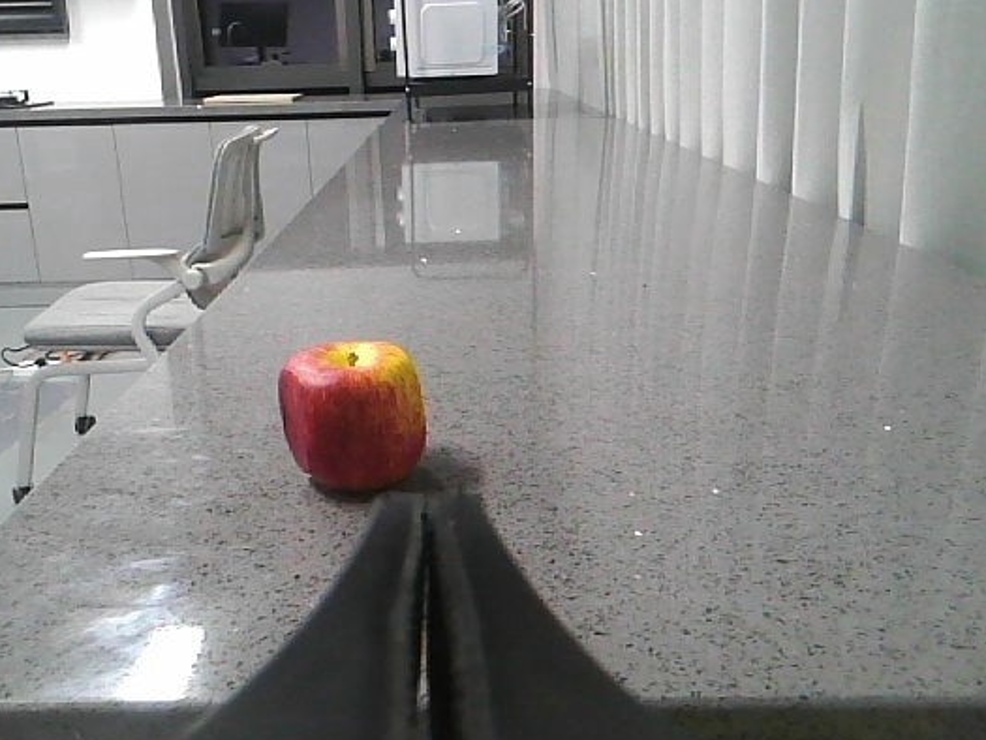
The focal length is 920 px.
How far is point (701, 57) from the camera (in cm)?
171.6
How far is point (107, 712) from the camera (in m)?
0.31
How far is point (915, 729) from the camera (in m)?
0.30
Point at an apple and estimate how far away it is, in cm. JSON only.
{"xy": [350, 395], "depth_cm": 42.6}
